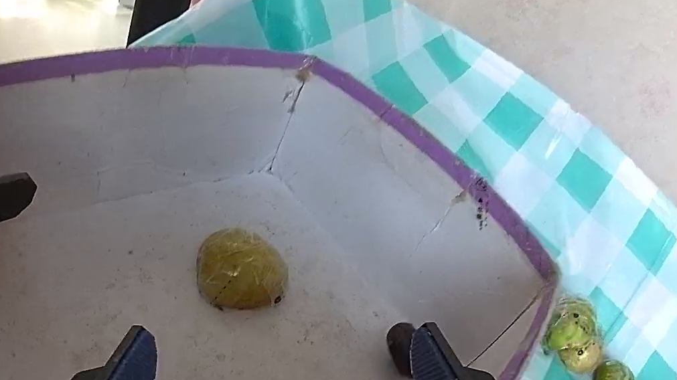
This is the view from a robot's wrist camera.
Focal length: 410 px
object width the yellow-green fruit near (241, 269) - 0.058 metres
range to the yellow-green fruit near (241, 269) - 0.252 metres
